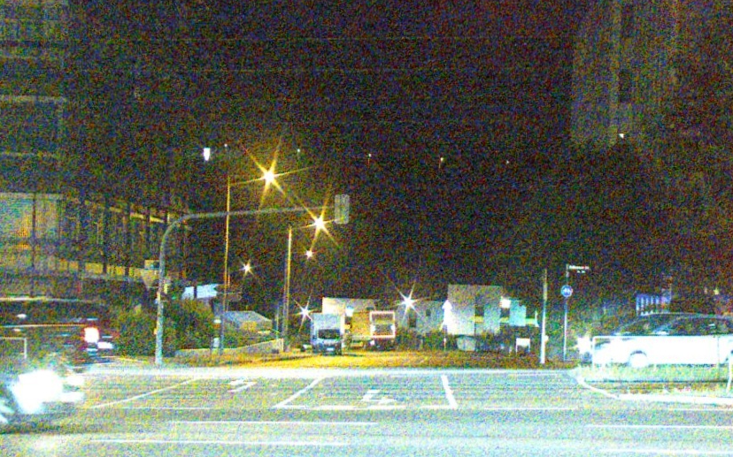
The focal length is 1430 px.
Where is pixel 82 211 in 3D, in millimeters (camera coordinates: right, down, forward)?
(-11725, -627, 61571)

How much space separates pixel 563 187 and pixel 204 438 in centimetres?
4217

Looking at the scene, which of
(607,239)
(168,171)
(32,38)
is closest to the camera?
(607,239)

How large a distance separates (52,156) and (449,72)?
33.0m

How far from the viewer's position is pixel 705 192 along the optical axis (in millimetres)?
50678

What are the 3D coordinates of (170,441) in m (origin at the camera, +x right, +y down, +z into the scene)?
(-2.36, 2.46, 17.57)

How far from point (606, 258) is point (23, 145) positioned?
79.1 ft

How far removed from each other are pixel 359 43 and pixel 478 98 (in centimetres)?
254

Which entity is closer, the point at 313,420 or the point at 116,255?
the point at 313,420

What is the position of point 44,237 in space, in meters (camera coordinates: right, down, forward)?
(-13.15, 0.41, 60.91)

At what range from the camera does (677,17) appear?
62898mm

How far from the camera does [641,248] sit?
57899mm

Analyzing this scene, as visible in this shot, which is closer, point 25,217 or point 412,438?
point 412,438

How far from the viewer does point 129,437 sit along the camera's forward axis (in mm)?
18228

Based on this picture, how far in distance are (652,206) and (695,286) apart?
11.3 m

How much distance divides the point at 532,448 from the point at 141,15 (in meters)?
55.3

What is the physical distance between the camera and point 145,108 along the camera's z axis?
2927 inches

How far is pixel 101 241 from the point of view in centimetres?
6653

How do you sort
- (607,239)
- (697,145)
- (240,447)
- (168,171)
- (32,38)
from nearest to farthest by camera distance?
(240,447), (697,145), (607,239), (32,38), (168,171)

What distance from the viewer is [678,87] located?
62552 millimetres

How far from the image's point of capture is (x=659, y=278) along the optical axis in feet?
191

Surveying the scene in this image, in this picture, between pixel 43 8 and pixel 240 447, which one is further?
pixel 43 8

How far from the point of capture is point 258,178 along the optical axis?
69.3 m
